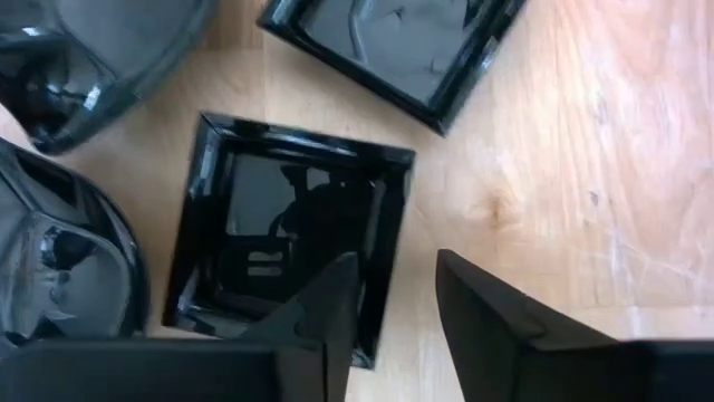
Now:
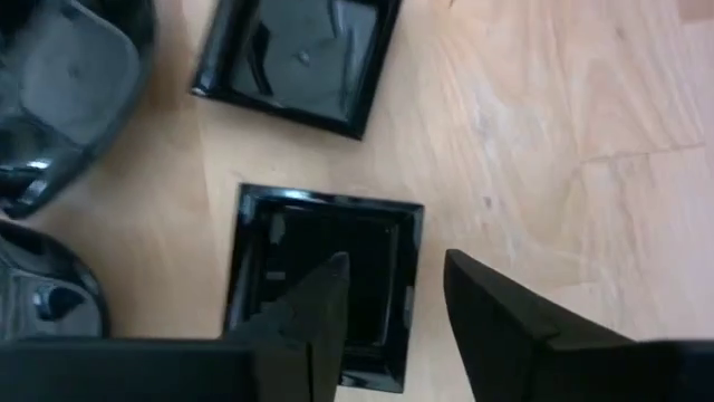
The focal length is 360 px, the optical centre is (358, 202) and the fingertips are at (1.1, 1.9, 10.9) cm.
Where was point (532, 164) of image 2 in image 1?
[653, 161]
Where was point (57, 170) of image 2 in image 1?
[99, 102]
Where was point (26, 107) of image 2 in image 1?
[64, 23]
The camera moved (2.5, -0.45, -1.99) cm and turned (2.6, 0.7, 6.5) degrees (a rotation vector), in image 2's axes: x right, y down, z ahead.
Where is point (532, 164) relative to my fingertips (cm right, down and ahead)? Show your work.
Same point in image 1: (653, 161)
Lens distortion: small
With the camera's turn undone = (653, 161) rotated by (-2.6, -0.7, -6.5) degrees = (638, 145)
Parallax in x = 638 - 532 = 106 px
Pixels from centre = 638 - 358 = 280 px
Depth = (focal length * move right - pixels from centre * move ahead) / parallax = (360 * 2.5 - 280 * (-1.99)) / 106 = (900 - (-557.2)) / 106 = 1457.2 / 106 = 13.7 cm
Right of the camera = (x - centre x) * depth / focal length = (532 - 358) * 13.7 / 360 = 6.6 cm
Down from the camera = (y - centre y) * depth / focal length = (164 - 202) * 13.7 / 360 = -1.4 cm
Offset = (right, down, depth) - fingertips = (6.6, -1.4, 13.7) - (1.1, 1.9, 10.9) = (5.5, -3.3, 2.8) cm
Is that point where the fingertips would close? no
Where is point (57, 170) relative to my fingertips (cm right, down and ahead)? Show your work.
Same point in image 1: (99, 102)
Lens distortion: small
With the camera's turn undone = (99, 102) rotated by (-2.6, -0.7, -6.5) degrees = (86, 149)
Parallax in x = 86 - 57 = 29 px
Pixels from centre = 86 - 358 = -272 px
Depth = (focal length * move right - pixels from centre * move ahead) / parallax = (360 * 2.5 - (-272) * (-1.99)) / 29 = (900 - 541.28) / 29 = 358.72 / 29 = 12.4 cm
Right of the camera ≈ -10.6 cm
Down from the camera ≈ -1.1 cm
Offset = (right, down, depth) - fingertips = (-10.6, -1.1, 12.4) - (1.1, 1.9, 10.9) = (-11.7, -3.0, 1.5) cm
Is that point where the fingertips would close? no
